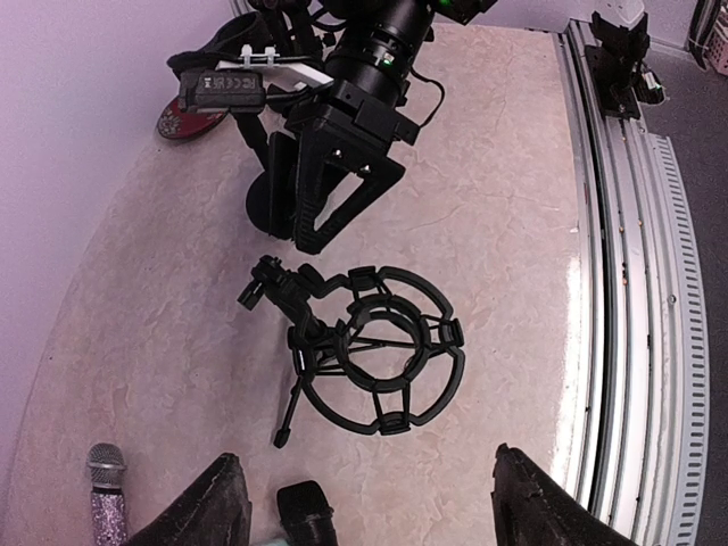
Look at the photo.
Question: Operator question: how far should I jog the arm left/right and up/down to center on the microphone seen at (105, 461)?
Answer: 28.4cm to the left and 24.7cm down

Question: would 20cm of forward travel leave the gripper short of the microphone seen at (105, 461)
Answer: No

